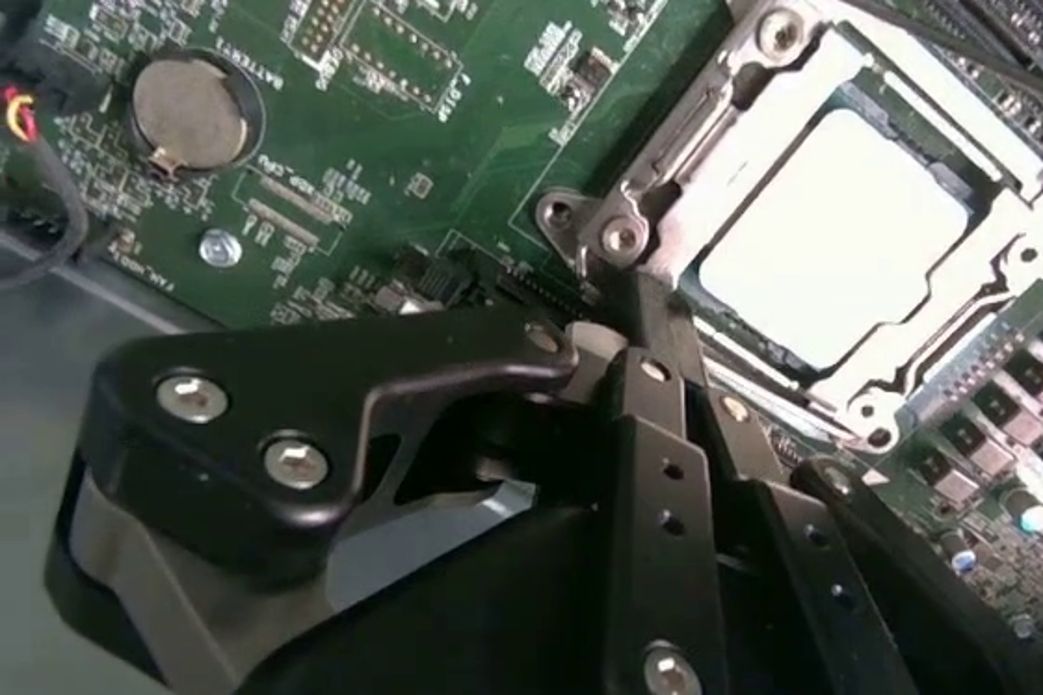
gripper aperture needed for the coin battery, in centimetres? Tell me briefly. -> Probably around 2.5 cm.
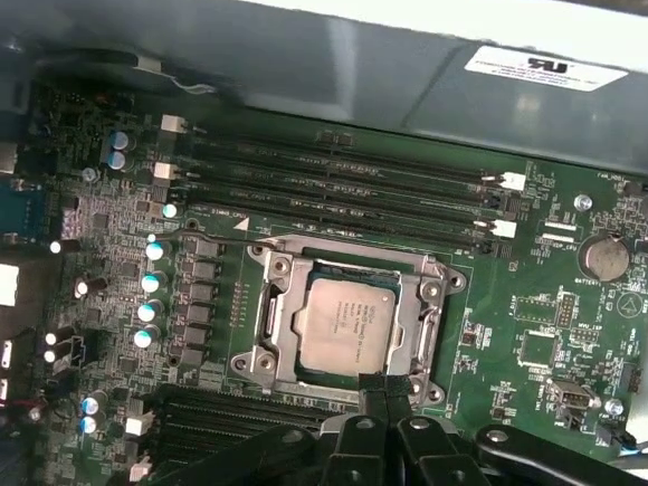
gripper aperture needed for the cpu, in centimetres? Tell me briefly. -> Probably around 4.4 cm.
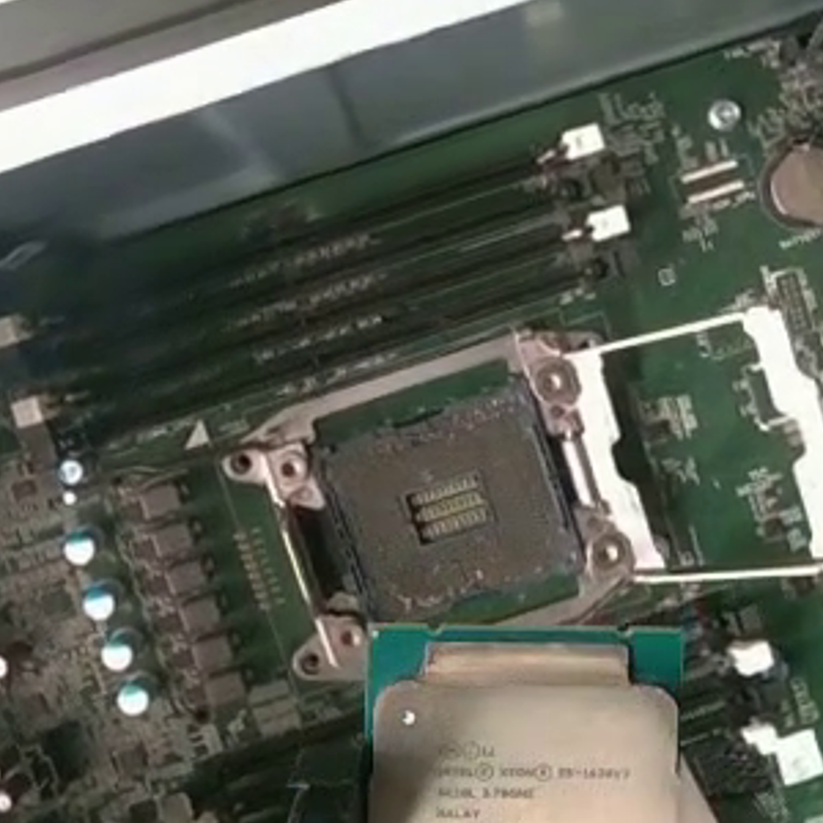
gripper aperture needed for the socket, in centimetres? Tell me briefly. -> Probably around 5.9 cm.
